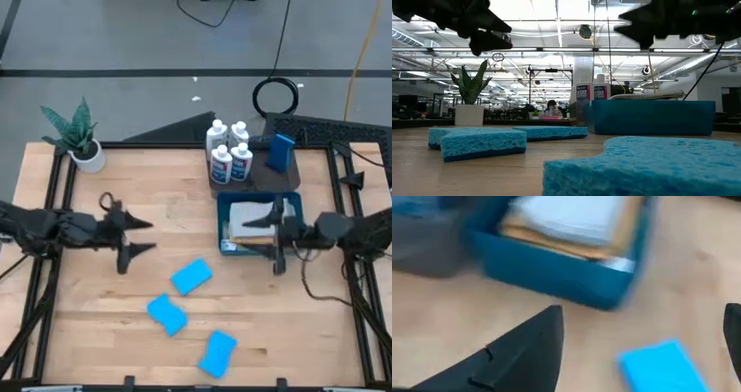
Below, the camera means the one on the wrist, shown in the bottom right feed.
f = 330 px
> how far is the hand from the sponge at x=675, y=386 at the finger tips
207 millimeters away.
